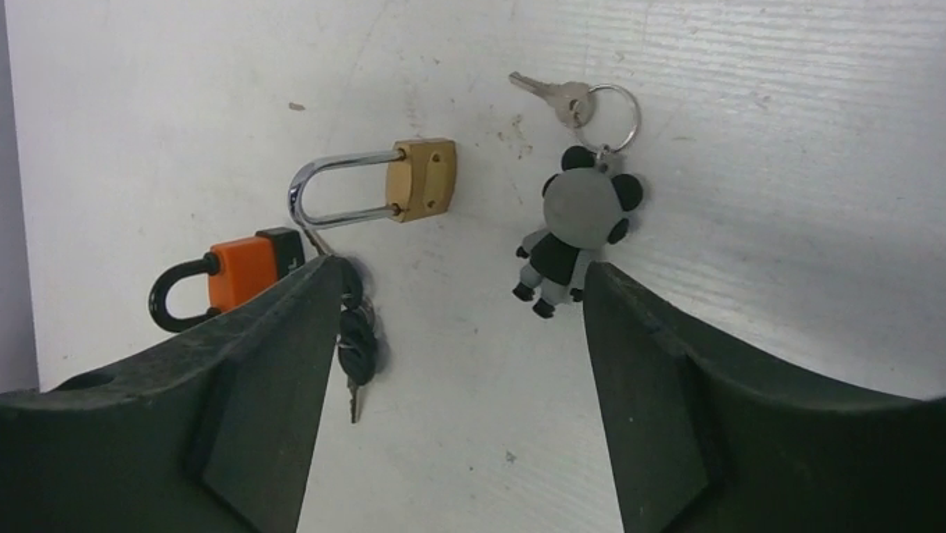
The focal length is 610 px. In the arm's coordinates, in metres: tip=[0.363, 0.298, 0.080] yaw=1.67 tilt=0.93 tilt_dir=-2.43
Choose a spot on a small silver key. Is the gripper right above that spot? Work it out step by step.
Small silver key: pixel (569, 98)
Going straight down, the gripper lands at: (574, 231)
Offset right in the picture ≈ -0.009 m
Offset up in the picture ≈ 0.043 m
Picture right, in the arm's axes = (cos(yaw), sin(yaw)) = (cos(1.67), sin(1.67)) = (-0.099, 0.995)
Picture up, in the arm's axes = (-sin(yaw), cos(yaw)) = (-0.995, -0.099)
Move = offset right × picture right + offset up × picture up = -0.009 × (-0.099, 0.995) + 0.043 × (-0.995, -0.099) = (-0.042, -0.013) m
Target = tip + move = (0.363, 0.298) + (-0.042, -0.013) = (0.321, 0.285) m
Distance to move = √((-0.042)² + (-0.013)²) = 0.044 m
Lined up (within 0.02 m)? 0.044 ≥ 0.02, so no
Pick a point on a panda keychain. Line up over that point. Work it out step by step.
Panda keychain: pixel (593, 195)
Going straight down, the gripper lands at: (574, 231)
Offset right in the picture ≈ 0.006 m
Offset up in the picture ≈ 0.012 m
Picture right, in the arm's axes = (cos(yaw), sin(yaw)) = (cos(1.67), sin(1.67)) = (-0.099, 0.995)
Picture up, in the arm's axes = (-sin(yaw), cos(yaw)) = (-0.995, -0.099)
Move = offset right × picture right + offset up × picture up = 0.006 × (-0.099, 0.995) + 0.012 × (-0.995, -0.099) = (-0.013, 0.005) m
Target = tip + move = (0.363, 0.298) + (-0.013, 0.005) = (0.350, 0.303) m
Distance to move = √((-0.013)² + 0.005²) = 0.014 m
Already lined up (within 0.02 m)? 0.014 < 0.02, so yes
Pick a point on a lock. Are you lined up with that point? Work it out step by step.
Lock: pixel (422, 157)
Going straight down, the gripper lands at: (574, 231)
Offset right in the picture ≈ -0.060 m
Offset up in the picture ≈ 0.021 m
Picture right, in the arm's axes = (cos(yaw), sin(yaw)) = (cos(1.67), sin(1.67)) = (-0.099, 0.995)
Picture up, in the arm's axes = (-sin(yaw), cos(yaw)) = (-0.995, -0.099)
Move = offset right × picture right + offset up × picture up = -0.060 × (-0.099, 0.995) + 0.021 × (-0.995, -0.099) = (-0.015, -0.062) m
Target = tip + move = (0.363, 0.298) + (-0.015, -0.062) = (0.348, 0.236) m
Distance to move = √((-0.015)² + (-0.062)²) = 0.064 m
Lined up (within 0.02 m)? 0.064 ≥ 0.02, so no
